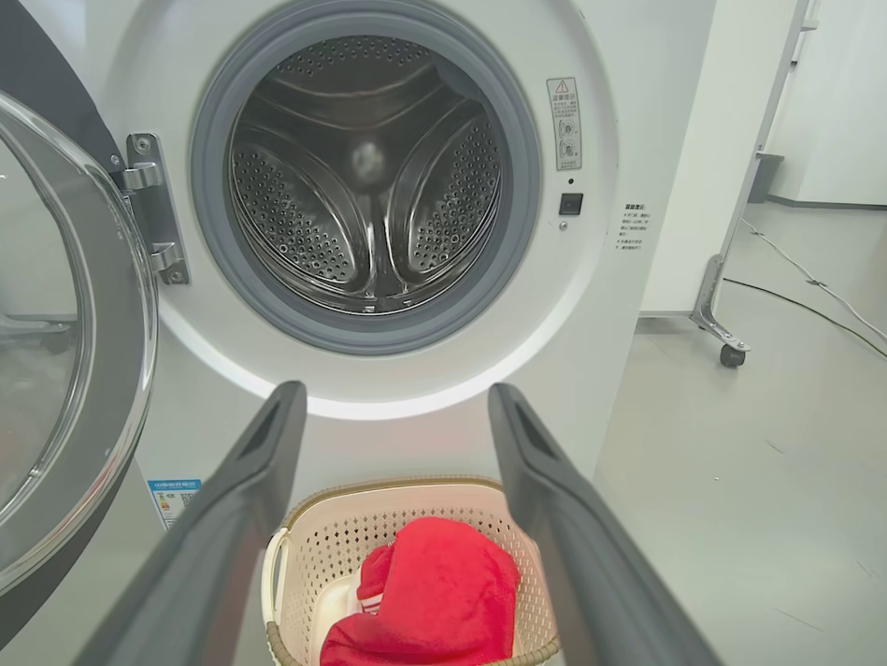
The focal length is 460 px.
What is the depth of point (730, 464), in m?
0.771
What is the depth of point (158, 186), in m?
0.396
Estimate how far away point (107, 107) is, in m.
0.358
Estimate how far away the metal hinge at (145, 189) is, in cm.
39.6
